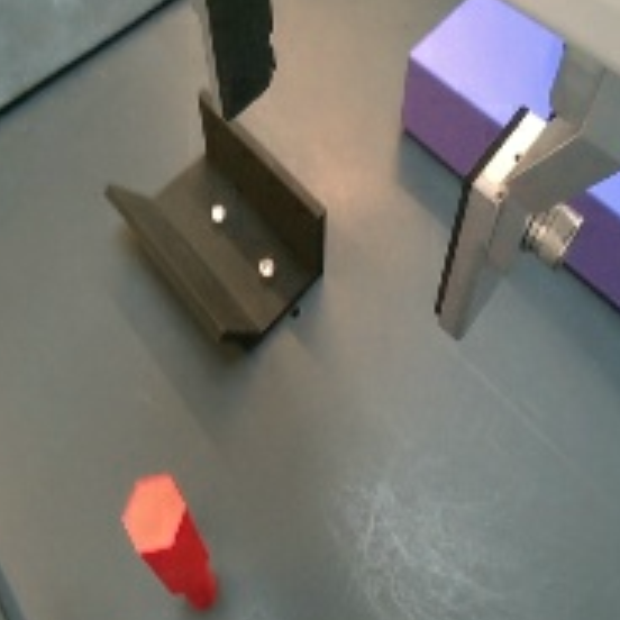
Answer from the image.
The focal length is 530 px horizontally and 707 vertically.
**At what distance from the camera does the spot at pixel (136,598) appear?
a: 4.9 centimeters b: 15.6 centimeters c: 8.8 centimeters d: 27.6 centimeters**
d

**Please report the distance between the lens and the spot at pixel (345,530).
a: 29.0 centimeters b: 6.3 centimeters c: 2.9 centimeters d: 13.5 centimeters**
a

**Is the camera closer to the spot at pixel (500,571) than to the spot at pixel (453,129)?
a: No b: Yes**
b

**When you look at this photo, can you tell me which of the two, the spot at pixel (466,166) or the spot at pixel (38,389), is positioned farther away from the camera that took it?
a: the spot at pixel (38,389) b: the spot at pixel (466,166)**
b

**please estimate depth for the spot at pixel (52,507)
a: 16.3 centimeters b: 29.6 centimeters c: 53.8 centimeters d: 9.0 centimeters**
b

**Compute the norm of the vector from the spot at pixel (52,507) to the spot at pixel (453,129).
a: 46.8 centimeters b: 31.6 centimeters c: 69.4 centimeters d: 102.8 centimeters**
b

